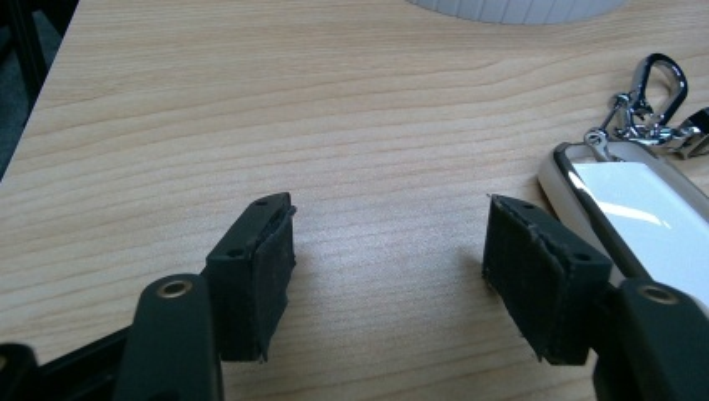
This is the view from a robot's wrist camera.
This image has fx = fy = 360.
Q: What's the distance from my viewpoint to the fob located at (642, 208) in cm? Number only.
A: 10.1
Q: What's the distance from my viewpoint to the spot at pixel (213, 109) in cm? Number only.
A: 13.9
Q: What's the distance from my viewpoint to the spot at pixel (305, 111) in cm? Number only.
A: 13.9
